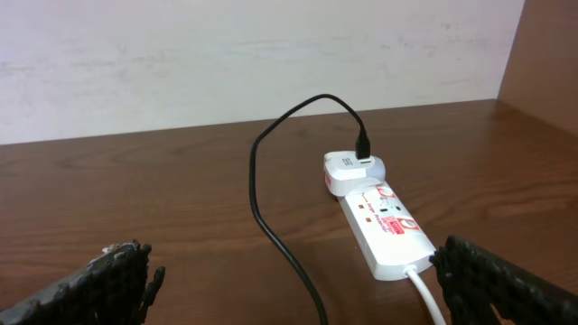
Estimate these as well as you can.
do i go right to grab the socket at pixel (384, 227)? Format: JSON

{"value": true}

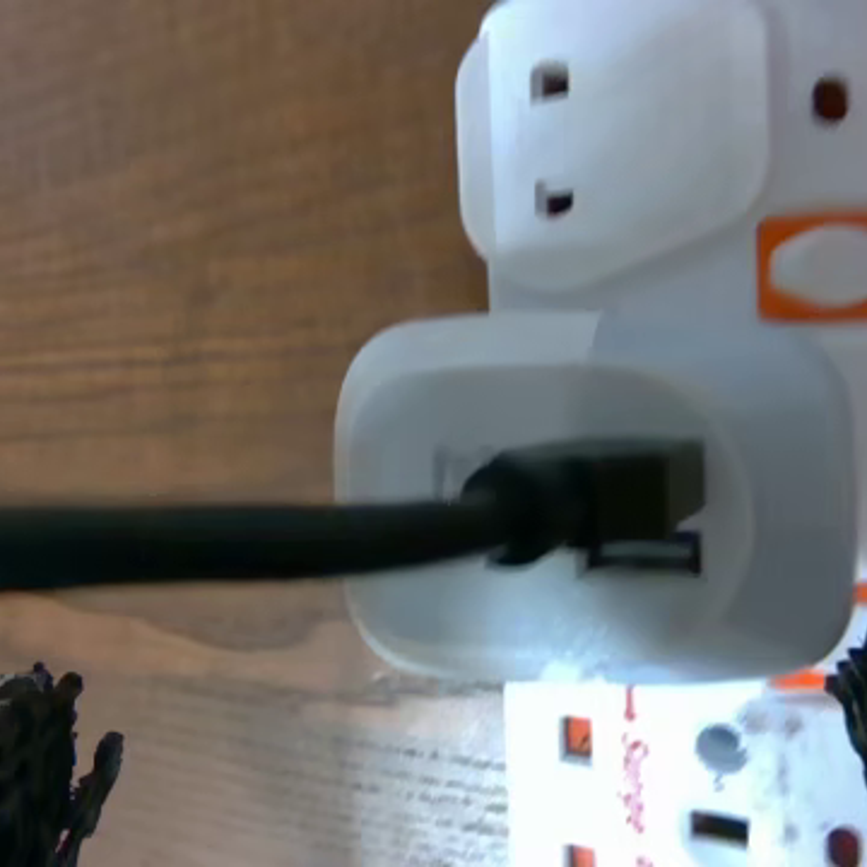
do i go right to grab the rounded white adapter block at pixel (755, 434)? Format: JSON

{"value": true}

